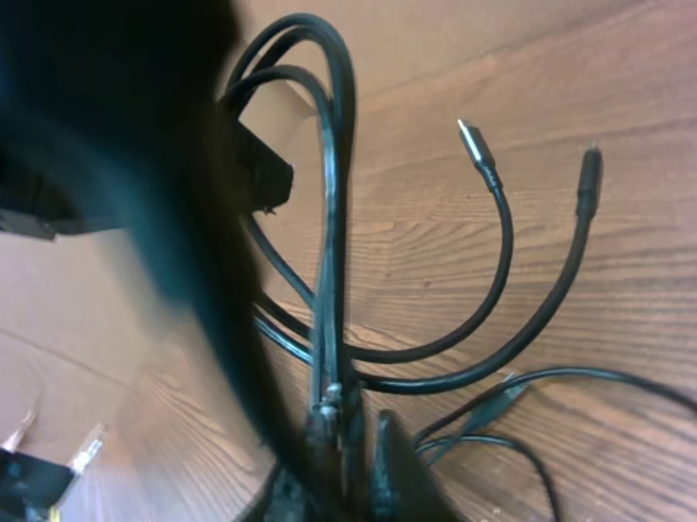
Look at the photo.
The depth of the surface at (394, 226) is 516 millimetres.
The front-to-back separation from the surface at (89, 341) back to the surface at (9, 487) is 2564 millimetres.
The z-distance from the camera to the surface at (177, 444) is 606 millimetres.
